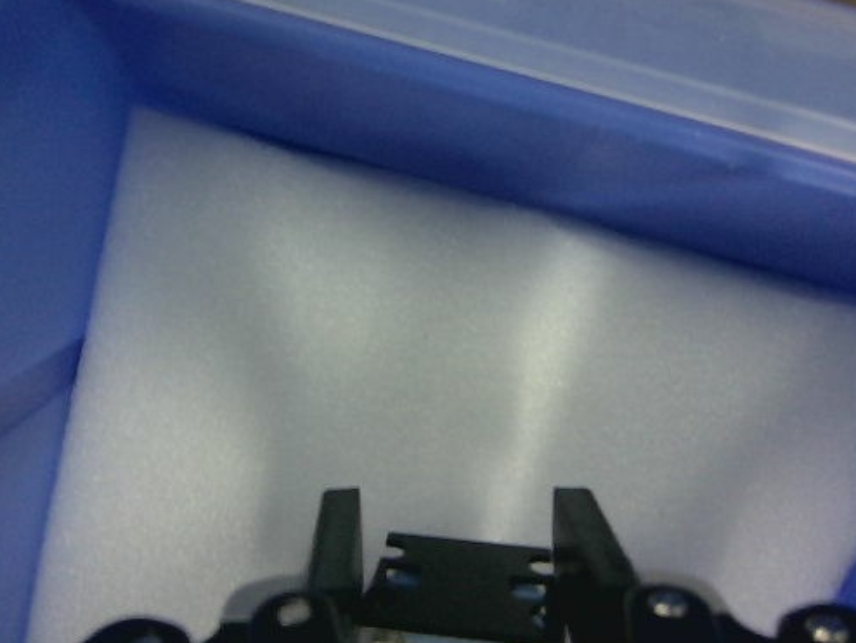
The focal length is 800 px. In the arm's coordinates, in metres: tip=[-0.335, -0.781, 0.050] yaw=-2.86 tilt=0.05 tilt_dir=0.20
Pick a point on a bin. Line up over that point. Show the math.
Bin: pixel (745, 123)
Where the gripper would land: (456, 538)
Offset right in the image: about 0.046 m
Offset up in the image: about 0.080 m
Image right, in the arm's axes = (cos(yaw), sin(yaw)) = (cos(-2.86), sin(-2.86)) = (-0.961, -0.278)
Image up, in the arm's axes = (-sin(yaw), cos(yaw)) = (0.278, -0.961)
Move = offset right * image right + offset up * image up = 0.046 * (-0.961, -0.278) + 0.080 * (0.278, -0.961) = (-0.022, -0.090) m
Goal = tip + move = (-0.335, -0.781) + (-0.022, -0.090) = (-0.357, -0.871) m
Distance to move = sqrt((-0.022)^2 + (-0.090)^2) = 0.093 m
Lined up before moving (within 0.02 m)? 0.093 >= 0.02, so no
